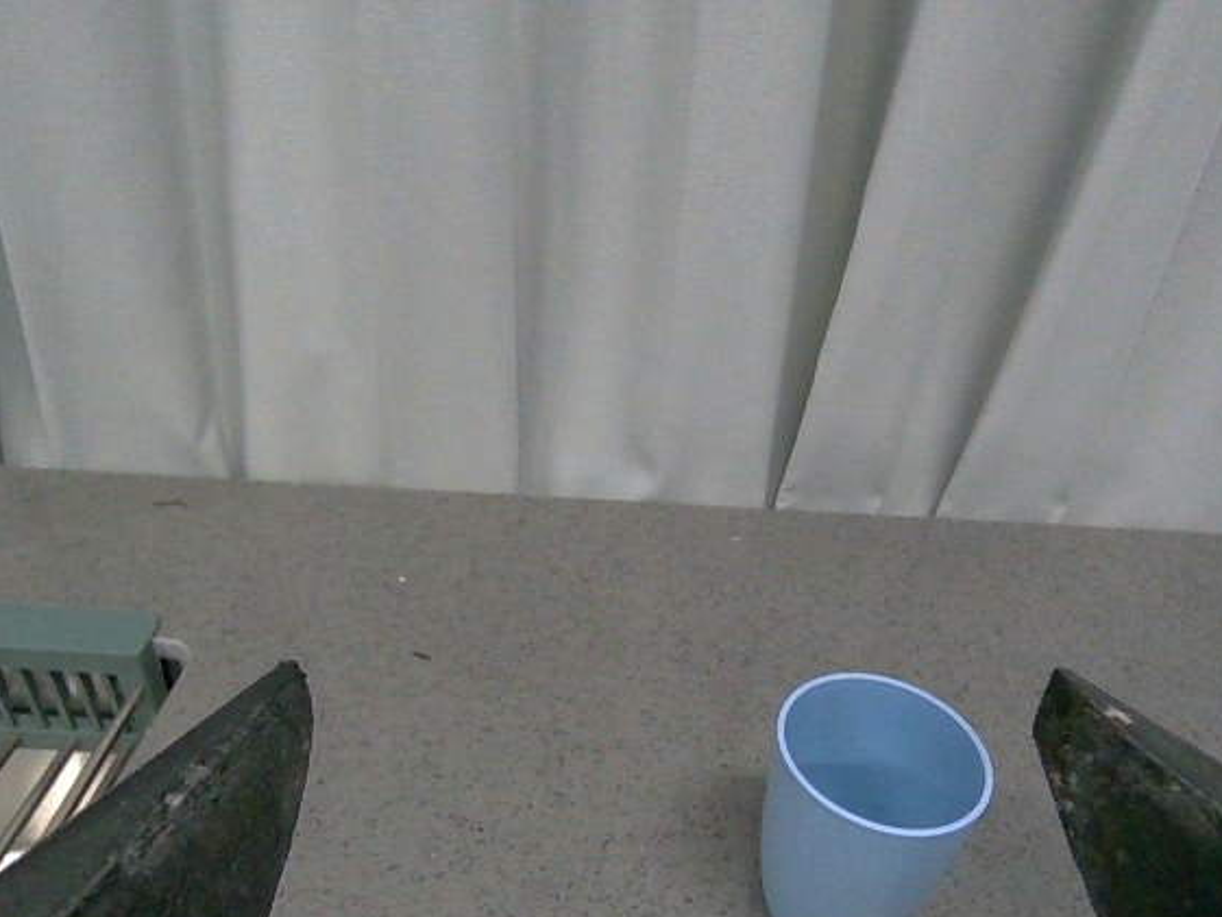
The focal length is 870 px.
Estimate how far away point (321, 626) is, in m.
0.523
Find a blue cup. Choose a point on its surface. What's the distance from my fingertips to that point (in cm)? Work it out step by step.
Where the fingertips would meet: pixel (663, 719), depth ≈ 10.2 cm
Blue cup: pixel (881, 783), depth ≈ 37.2 cm
Ahead = object depth - fingertip depth = 37.2 - 10.2 = 27.0 cm
Right of the fingertips ≈ 11.7 cm
Down from the fingertips ≈ 8.5 cm
Distance = sqrt(ahead^2 + right^2 + down^2) = sqrt(27.0^2 + 11.7^2 + 8.5^2) = 30.6 cm
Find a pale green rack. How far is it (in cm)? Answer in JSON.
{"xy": [57, 687], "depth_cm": 47.3}
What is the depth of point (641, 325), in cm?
59.2
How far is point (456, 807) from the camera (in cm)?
41.7
